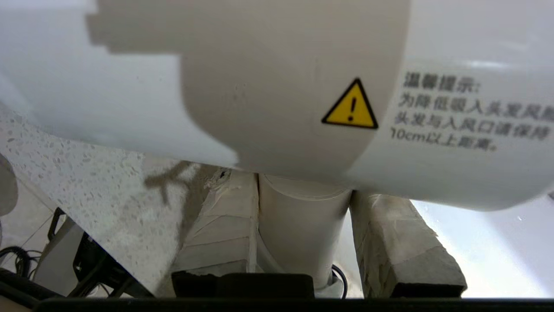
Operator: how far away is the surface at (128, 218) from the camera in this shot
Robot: 21.9 centimetres
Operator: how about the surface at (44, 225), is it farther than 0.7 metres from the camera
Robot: Yes
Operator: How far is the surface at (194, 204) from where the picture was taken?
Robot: 21.8 centimetres
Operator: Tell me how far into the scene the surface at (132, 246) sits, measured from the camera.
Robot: 22.6 centimetres
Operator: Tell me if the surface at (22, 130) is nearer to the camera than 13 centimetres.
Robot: No
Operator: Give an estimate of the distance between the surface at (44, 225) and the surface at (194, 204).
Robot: 108.8 centimetres
